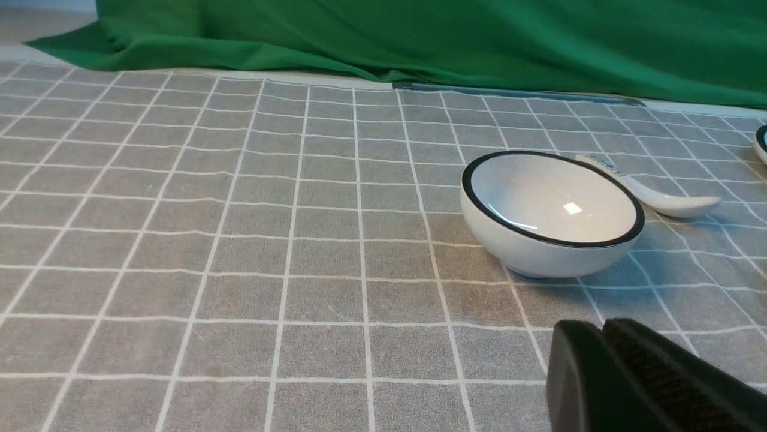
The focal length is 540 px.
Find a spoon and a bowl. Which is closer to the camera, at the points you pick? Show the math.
Spoon: at (672, 206), depth ≈ 42.4 cm
Bowl: at (555, 218), depth ≈ 37.2 cm
Compare the depths: 37.2 < 42.4
Answer: bowl
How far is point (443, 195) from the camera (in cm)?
42.5
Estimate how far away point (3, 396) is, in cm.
24.3
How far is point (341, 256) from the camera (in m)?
0.350
